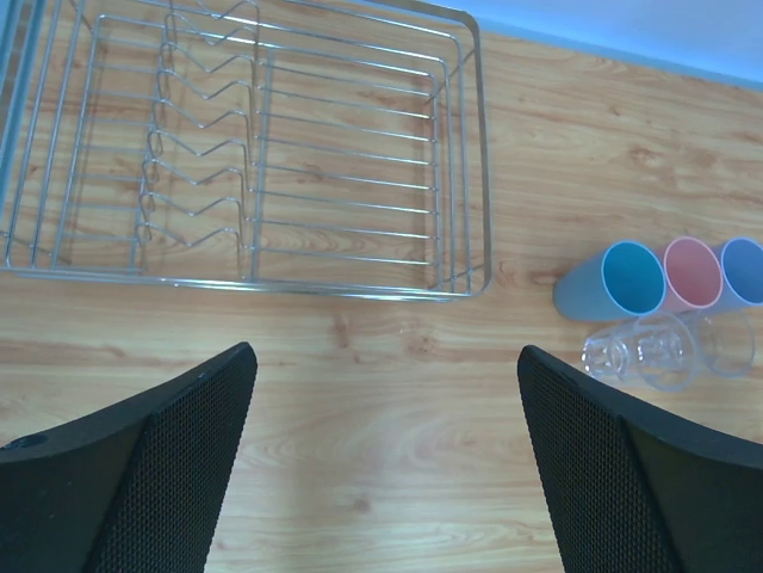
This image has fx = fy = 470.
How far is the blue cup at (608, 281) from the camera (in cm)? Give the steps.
Real size: about 11.6 cm
Edges: (553, 291), (663, 273)
Size in pixels = sqrt((663 - 553)^2 + (291 - 273)^2) = 111 px
Depth = focal length * real size / size in pixels = 470 * 11.6 / 111 = 49.1 cm
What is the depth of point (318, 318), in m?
0.48
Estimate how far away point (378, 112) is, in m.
0.55
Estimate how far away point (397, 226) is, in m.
0.53
